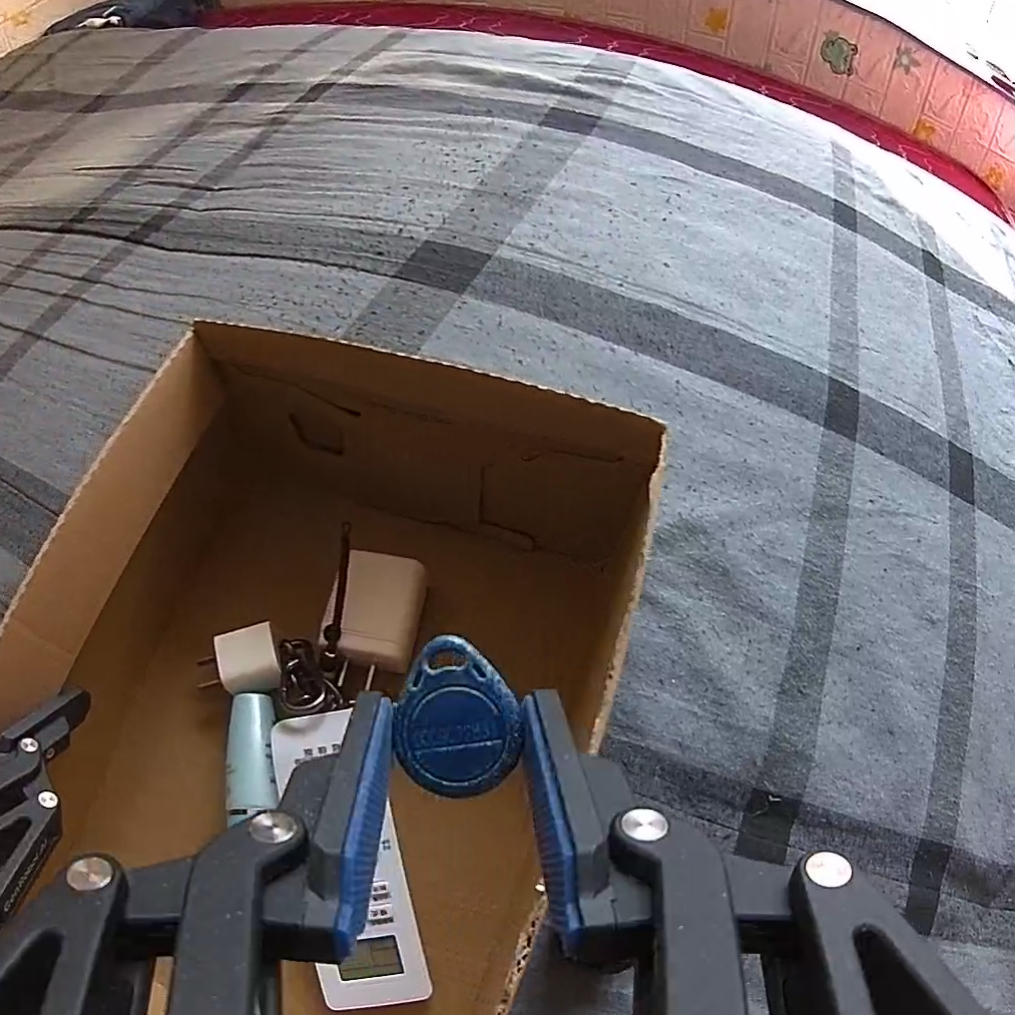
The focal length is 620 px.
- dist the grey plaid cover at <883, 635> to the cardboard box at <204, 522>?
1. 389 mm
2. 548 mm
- 1
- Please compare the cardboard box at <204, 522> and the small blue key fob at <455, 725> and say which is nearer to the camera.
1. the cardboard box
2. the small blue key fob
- 2
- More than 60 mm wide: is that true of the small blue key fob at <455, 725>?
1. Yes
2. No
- 2
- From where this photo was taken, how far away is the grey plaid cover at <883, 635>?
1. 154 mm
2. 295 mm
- 2
